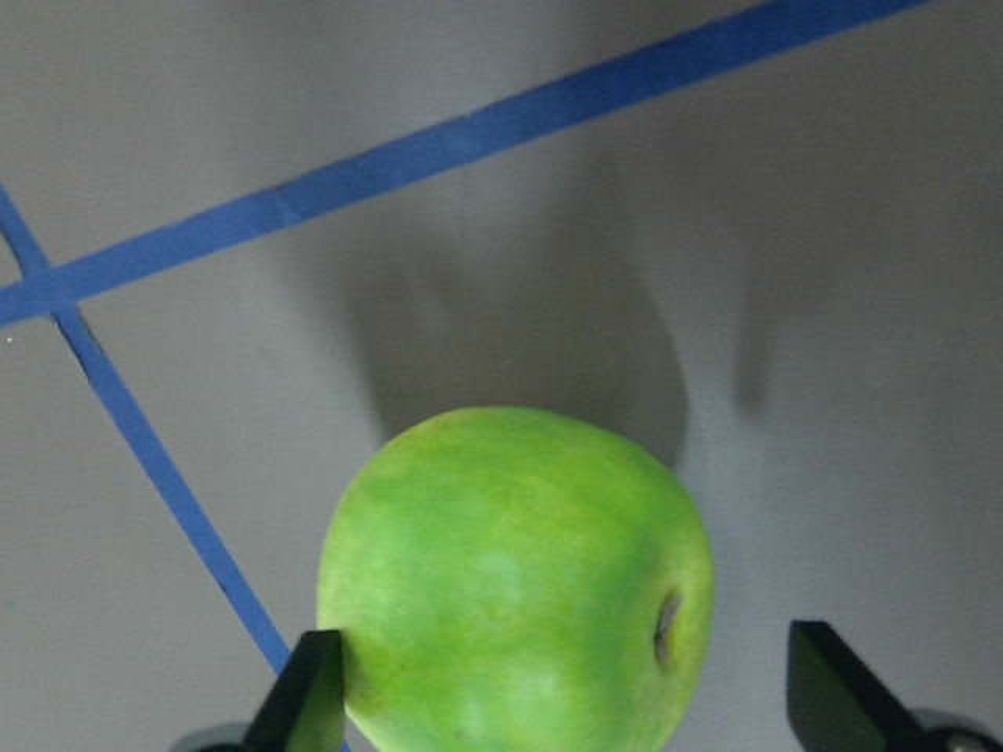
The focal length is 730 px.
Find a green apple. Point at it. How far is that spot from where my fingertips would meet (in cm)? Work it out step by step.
Where the fingertips would meet: pixel (562, 639), depth ≈ 16.0 cm
Green apple: pixel (517, 578), depth ≈ 13.4 cm
Forward = object depth − fingertip depth = 13.4 − 16.0 = -2.6 cm
Right of the fingertips ≈ -1.0 cm
Down from the fingertips ≈ -2.1 cm
Total distance = √(forward² + right² + down²) = √((-2.6)² + (-1.0)² + (-2.1)²) = 3.5 cm
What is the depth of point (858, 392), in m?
0.174
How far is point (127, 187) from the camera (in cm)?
17.0
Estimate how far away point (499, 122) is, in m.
0.155
